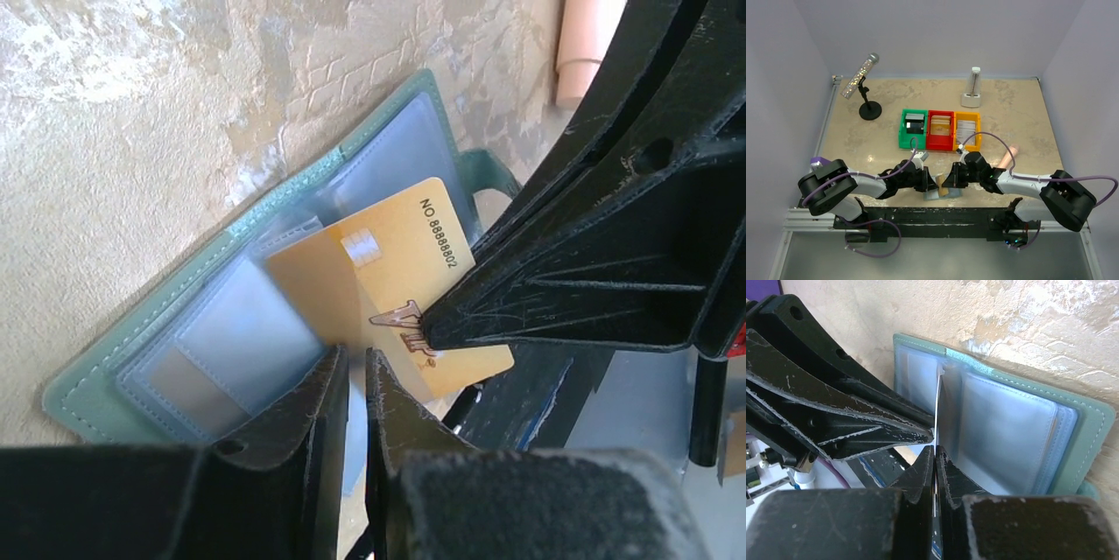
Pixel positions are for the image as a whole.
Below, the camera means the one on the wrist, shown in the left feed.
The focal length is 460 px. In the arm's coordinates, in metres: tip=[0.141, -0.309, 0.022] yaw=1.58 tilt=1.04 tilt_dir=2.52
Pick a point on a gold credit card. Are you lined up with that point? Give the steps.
Gold credit card: at (351, 274)
Going straight down, the gripper lands at: (353, 358)
Gap right in the picture ~ -0.009 m
Gap up in the picture ~ 0.028 m
Picture right, in the arm's axes = (cos(yaw), sin(yaw)) = (cos(1.58), sin(1.58)) = (-0.009, 1.000)
Picture up, in the arm's axes = (-sin(yaw), cos(yaw)) = (-1.000, -0.009)
Move = gap right * picture right + gap up * picture up = -0.009 * (-0.009, 1.000) + 0.028 * (-1.000, -0.009) = (-0.028, -0.009) m
New position = tip + move = (0.141, -0.309) + (-0.028, -0.009) = (0.113, -0.318) m
Length of the move = sqrt((-0.028)**2 + (-0.009)**2) = 0.029 m
Lined up (within 0.02 m)? 0.029 >= 0.02, so no
